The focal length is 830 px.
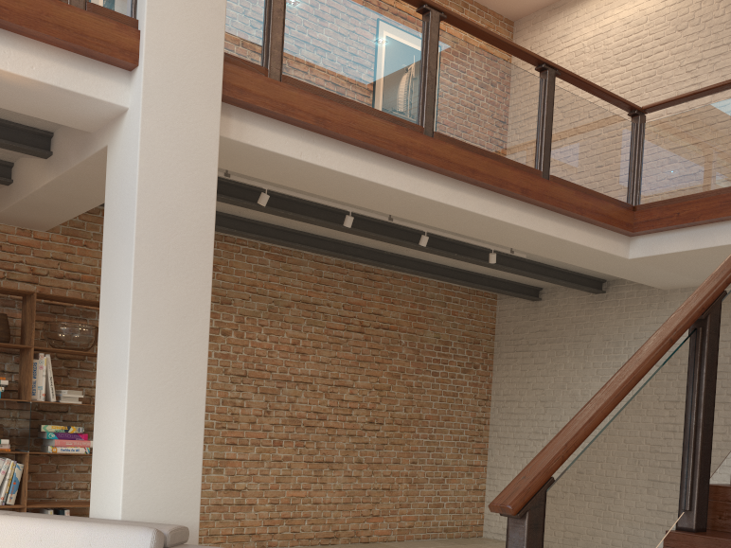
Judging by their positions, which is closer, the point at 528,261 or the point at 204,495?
the point at 204,495

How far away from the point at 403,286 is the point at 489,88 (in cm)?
349

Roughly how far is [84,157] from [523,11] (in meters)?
7.09

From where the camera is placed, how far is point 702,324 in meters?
3.30

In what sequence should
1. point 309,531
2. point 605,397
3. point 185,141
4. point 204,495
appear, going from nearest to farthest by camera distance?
point 605,397
point 185,141
point 204,495
point 309,531

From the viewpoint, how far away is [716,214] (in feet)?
21.6

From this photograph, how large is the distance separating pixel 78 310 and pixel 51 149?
6.36 ft

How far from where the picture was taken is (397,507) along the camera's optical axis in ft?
29.7

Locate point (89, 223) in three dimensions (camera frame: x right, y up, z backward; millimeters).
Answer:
(-2353, 403, -7377)

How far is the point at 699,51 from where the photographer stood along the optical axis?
28.8ft

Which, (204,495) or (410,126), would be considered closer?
(410,126)

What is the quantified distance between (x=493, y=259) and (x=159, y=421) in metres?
3.71

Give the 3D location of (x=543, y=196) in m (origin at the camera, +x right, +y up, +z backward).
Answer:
(1.35, 0.57, -6.48)

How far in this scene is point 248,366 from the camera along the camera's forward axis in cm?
813

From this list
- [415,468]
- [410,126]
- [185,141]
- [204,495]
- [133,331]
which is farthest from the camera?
[415,468]

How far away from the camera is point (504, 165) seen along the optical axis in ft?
20.4

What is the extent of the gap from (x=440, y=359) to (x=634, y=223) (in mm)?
3221

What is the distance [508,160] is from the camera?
20.7 feet

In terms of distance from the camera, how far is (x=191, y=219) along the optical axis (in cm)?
460

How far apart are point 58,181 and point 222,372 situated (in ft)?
9.32

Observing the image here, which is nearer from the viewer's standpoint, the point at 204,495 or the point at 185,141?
the point at 185,141

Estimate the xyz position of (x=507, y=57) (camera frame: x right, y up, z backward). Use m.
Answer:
(1.75, 2.59, -10.87)

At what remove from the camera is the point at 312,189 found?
231 inches
